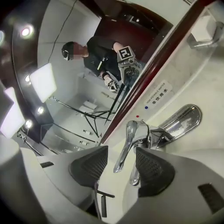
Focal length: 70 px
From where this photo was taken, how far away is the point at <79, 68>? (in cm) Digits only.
155.7
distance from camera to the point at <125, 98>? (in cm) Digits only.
21.3
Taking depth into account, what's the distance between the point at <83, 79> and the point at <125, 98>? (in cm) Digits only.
189.8
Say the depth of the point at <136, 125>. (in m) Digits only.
0.141
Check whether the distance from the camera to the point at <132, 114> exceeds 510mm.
Nope.
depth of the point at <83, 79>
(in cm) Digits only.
168.6
